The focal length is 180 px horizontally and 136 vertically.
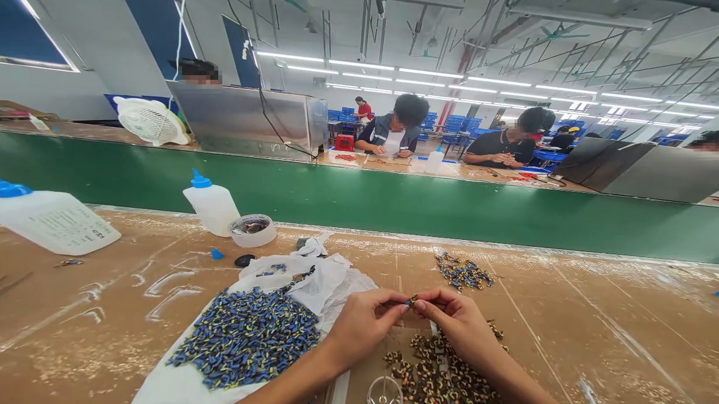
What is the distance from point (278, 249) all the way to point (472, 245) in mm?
488

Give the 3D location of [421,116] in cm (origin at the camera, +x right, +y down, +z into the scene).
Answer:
(40.0, -73.9, 112.8)

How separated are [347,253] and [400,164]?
0.98 metres

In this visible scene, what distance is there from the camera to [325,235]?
0.48 meters

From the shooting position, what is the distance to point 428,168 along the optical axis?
103.8 cm

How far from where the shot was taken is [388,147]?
1665mm

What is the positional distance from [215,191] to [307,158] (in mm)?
710

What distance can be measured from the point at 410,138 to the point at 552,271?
1.30 metres

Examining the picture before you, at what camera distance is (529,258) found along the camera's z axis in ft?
1.42

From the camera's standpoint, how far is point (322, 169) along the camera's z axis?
107.2cm

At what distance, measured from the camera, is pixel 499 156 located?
4.097 ft

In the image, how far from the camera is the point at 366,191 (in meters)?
1.06

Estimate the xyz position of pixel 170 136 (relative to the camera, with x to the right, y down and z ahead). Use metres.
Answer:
(-1.069, -0.501, 1.143)

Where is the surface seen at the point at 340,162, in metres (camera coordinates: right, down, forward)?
(-0.114, -0.322, 1.122)

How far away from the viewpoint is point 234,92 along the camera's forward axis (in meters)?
0.83

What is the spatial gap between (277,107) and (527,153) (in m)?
1.89

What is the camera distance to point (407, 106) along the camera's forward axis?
1.03 metres
